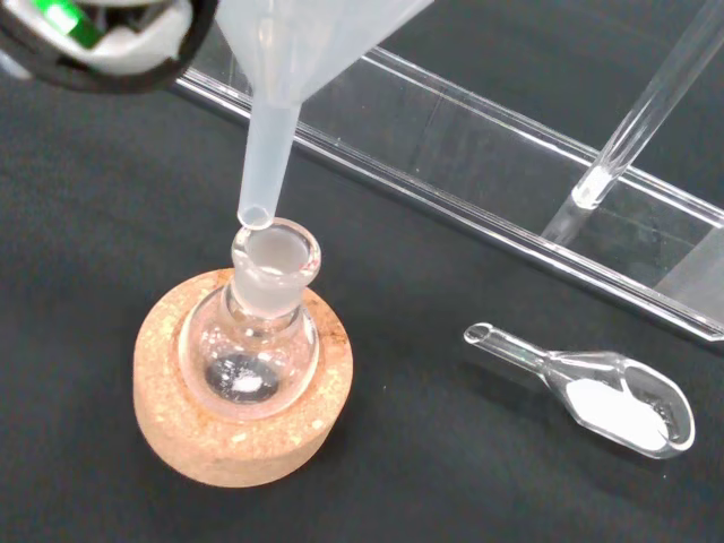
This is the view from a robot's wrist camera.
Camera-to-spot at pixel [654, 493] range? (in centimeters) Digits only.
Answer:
30.0
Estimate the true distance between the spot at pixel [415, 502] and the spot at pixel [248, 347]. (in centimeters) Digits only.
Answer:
9.4
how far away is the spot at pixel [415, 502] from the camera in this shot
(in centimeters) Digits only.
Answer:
26.9
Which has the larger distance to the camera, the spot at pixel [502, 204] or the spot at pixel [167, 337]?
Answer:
spot at pixel [502, 204]
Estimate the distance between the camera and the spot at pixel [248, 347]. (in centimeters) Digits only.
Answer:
23.4
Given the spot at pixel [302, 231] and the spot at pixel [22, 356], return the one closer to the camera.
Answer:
spot at pixel [302, 231]
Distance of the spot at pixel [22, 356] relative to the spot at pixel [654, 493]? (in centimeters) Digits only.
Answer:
26.3
